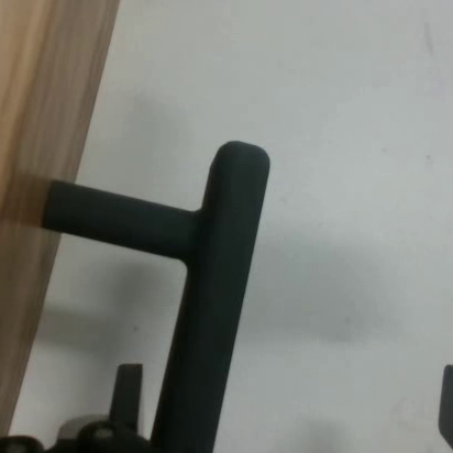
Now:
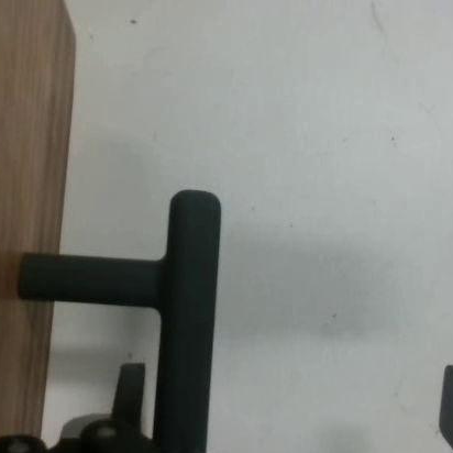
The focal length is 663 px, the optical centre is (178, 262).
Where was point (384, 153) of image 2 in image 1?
[417, 170]
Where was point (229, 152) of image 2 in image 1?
[267, 141]
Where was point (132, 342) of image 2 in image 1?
[139, 315]
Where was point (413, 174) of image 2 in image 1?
[442, 196]
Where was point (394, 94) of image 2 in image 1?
[434, 115]
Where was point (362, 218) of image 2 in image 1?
[388, 230]
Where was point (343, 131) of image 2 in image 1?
[381, 142]
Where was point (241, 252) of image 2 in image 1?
[265, 243]
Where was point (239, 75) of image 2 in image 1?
[288, 68]
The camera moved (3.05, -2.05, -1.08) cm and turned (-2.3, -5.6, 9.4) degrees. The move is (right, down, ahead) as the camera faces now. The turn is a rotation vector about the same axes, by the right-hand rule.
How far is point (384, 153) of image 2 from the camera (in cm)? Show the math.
In image 1: (417, 170)
Lens distortion: small
Corrected for the turn = (417, 170) rotated by (2.3, 5.6, -9.4) degrees = (473, 93)
Disparity in x = 473 − 384 = 89 px
Pixels from centre = 473 − 178 = 295 px
Depth = (focal length × move right − pixels from centre × move ahead) ÷ disparity = (663 × 3.05 − 295 × (-1.08)) ÷ 89 = (2022.15 − (-318.6)) ÷ 89 = 2340.75 ÷ 89 = 26.3 cm
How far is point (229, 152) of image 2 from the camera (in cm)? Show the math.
In image 1: (267, 141)
Lens distortion: small
Corrected for the turn = (267, 141) rotated by (2.3, 5.6, -9.4) degrees = (311, 92)
Disparity in x = 311 − 229 = 82 px
Pixels from centre = 311 − 178 = 133 px
Depth = (focal length × move right − pixels from centre × move ahead) ÷ disparity = (663 × 3.05 − 133 × (-1.08)) ÷ 82 = (2022.15 − (-143.64)) ÷ 82 = 2165.79 ÷ 82 = 26.4 cm
